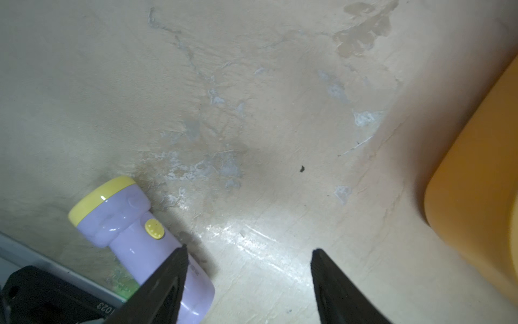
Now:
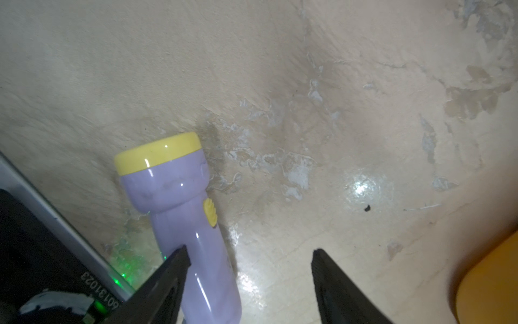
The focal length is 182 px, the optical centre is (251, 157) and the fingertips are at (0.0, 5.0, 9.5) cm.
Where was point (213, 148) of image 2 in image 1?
[155, 177]
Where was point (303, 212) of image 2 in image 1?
[246, 195]
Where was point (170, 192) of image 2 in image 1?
[106, 227]
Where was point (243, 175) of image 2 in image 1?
[185, 187]
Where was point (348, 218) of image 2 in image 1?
[289, 184]
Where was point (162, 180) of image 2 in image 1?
[98, 221]
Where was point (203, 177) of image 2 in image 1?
[132, 206]
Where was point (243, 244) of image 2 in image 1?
[207, 240]
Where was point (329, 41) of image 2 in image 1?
[210, 54]
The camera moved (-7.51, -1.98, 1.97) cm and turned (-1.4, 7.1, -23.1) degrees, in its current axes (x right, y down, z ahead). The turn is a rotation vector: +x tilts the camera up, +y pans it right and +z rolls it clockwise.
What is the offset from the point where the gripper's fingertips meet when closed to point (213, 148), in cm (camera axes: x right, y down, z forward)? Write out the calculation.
Same point in image 1: (155, 177)
Lens distortion: small
Without the rotation = (155, 177) rotated by (1.4, -7.1, 23.1) degrees = (125, 127)
Shift in x = 125 - 213 = -88 px
Pixels from centre = 125 - 251 = -126 px
Depth = (focal length * move right - pixels from centre * move ahead) / shift = (182 * (-7.51) - (-126) * 1.97) / (-88) = (-1366.82 - (-248.22)) / (-88) = -1118.6 / (-88) = 12.7 cm
Right of the camera = (x - centre x) * depth / focal length = (213 - 251) * 12.7 / 182 = -2.7 cm
Down from the camera = (y - centre y) * depth / focal length = (148 - 157) * 12.7 / 182 = -0.6 cm
Offset = (right, down, depth) - fingertips = (-2.7, -0.6, 12.7) - (0.0, 5.0, 9.5) = (-2.7, -5.6, 3.2) cm
Between the fingers? no
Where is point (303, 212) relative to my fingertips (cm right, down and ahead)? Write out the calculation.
Same point in image 1: (246, 195)
Lens distortion: small
Without the rotation = (246, 195) rotated by (1.4, -7.1, 23.1) degrees = (210, 181)
Shift in x = 210 - 303 = -93 px
Pixels from centre = 210 - 251 = -41 px
Depth = (focal length * move right - pixels from centre * move ahead) / shift = (182 * (-7.51) - (-41) * 1.97) / (-93) = (-1366.82 - (-80.77)) / (-93) = -1286.05 / (-93) = 13.8 cm
Right of the camera ~ 4.0 cm
Down from the camera ~ 4.0 cm
Offset = (right, down, depth) - fingertips = (4.0, 4.0, 13.8) - (0.0, 5.0, 9.5) = (4.0, -1.0, 4.3) cm
Between the fingers? no
